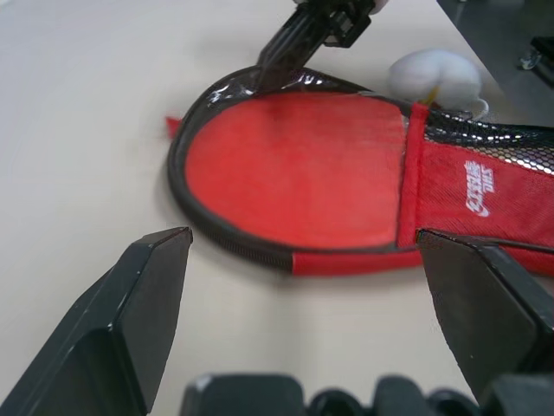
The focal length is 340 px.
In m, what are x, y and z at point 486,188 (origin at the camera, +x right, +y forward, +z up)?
(0.128, 0.199, 0.015)

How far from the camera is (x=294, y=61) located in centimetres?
23.7

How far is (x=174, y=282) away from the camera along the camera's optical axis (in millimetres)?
89

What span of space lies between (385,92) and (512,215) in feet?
0.517

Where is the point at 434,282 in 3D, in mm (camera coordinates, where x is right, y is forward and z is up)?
(44, 92, -19)

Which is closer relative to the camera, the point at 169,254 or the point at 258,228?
the point at 169,254

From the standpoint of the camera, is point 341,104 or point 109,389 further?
point 341,104

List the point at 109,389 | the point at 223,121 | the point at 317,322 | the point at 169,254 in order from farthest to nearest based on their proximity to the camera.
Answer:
the point at 223,121 → the point at 317,322 → the point at 169,254 → the point at 109,389

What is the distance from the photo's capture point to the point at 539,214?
0.607 feet

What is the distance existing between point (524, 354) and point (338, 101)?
0.218 m

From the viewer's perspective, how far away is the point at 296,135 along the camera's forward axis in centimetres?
23.1

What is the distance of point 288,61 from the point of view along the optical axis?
0.236m

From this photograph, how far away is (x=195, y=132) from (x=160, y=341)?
17.8cm

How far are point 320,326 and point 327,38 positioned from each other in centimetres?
18.8

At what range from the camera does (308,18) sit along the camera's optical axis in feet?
0.716

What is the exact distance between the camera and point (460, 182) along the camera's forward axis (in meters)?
0.202

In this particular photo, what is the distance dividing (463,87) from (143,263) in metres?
0.284

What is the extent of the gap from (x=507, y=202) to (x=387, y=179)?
0.225 ft

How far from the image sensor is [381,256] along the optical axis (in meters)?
0.174

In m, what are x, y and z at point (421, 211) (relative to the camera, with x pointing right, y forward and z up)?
(0.084, 0.190, 0.001)

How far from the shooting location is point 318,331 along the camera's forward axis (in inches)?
6.46

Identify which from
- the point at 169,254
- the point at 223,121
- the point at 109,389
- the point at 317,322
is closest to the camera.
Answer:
the point at 109,389

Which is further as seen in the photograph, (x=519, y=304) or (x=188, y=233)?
(x=188, y=233)
